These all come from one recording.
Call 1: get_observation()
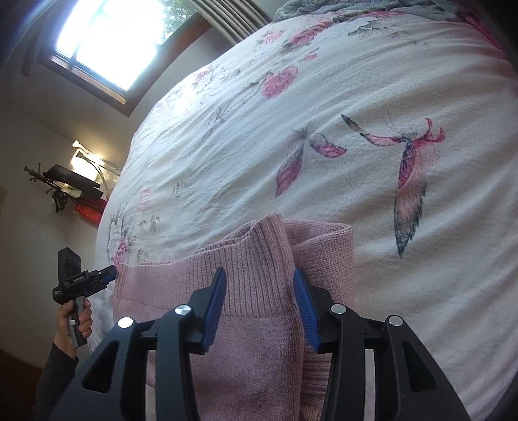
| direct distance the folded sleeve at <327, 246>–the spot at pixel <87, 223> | 109 inches |
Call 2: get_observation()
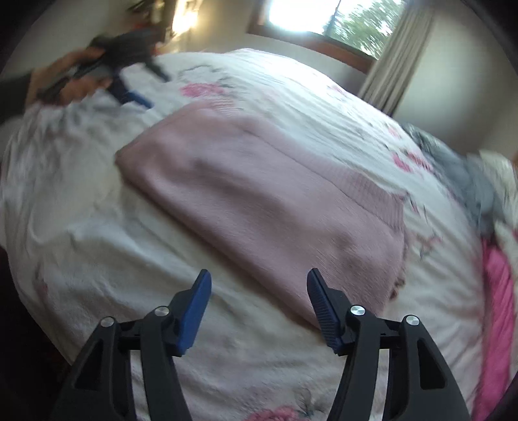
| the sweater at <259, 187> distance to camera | 11 inches |
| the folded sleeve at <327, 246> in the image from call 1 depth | 5 inches |
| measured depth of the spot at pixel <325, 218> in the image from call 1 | 7 inches |
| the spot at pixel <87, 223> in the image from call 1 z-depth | 71 inches |
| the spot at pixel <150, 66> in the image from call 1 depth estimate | 48 inches |
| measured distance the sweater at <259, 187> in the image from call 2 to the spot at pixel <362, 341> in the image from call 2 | 10 inches |
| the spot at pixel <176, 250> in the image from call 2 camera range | 8 inches |
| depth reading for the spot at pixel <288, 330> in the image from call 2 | 8 inches |
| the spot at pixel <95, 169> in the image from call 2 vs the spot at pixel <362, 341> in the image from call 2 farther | the spot at pixel <95, 169> in the image from call 2 |
